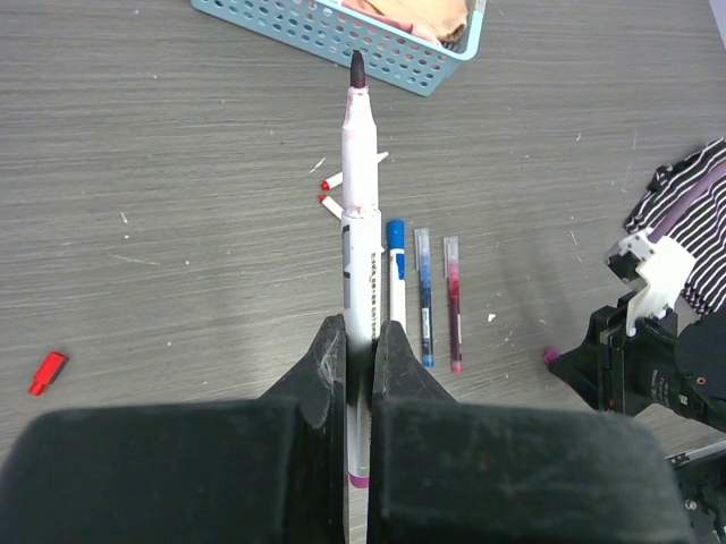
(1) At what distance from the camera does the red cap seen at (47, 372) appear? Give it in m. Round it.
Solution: 0.34 m.
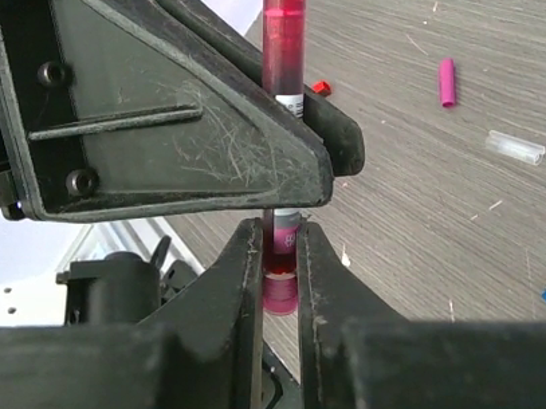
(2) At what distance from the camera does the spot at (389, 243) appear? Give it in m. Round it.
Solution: 0.42 m.
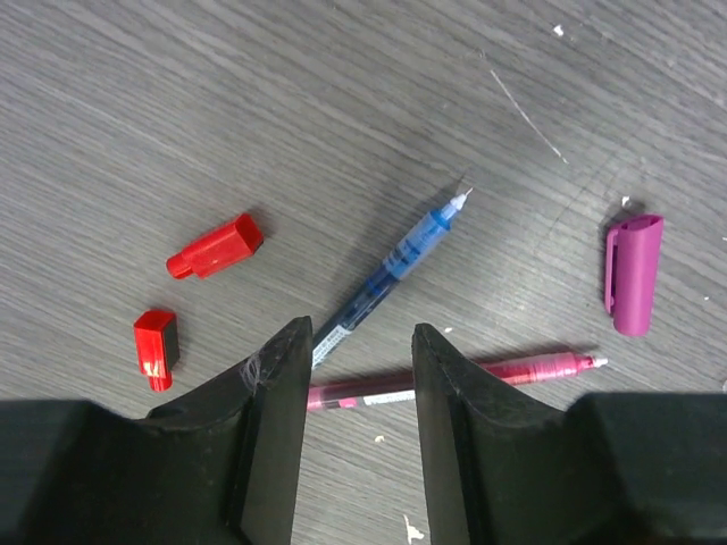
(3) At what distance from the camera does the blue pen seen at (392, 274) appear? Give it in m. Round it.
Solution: 0.15 m.
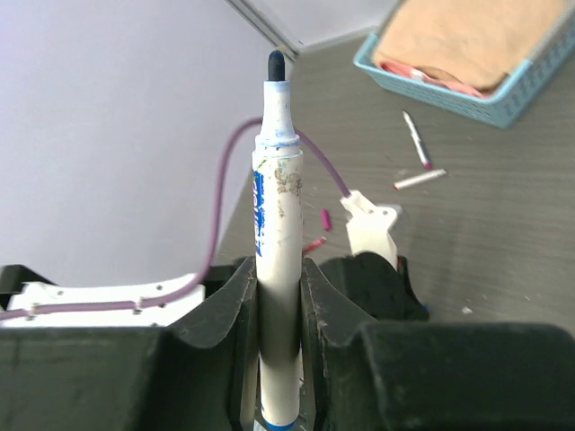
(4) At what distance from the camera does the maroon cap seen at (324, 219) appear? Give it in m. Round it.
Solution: 0.65 m.
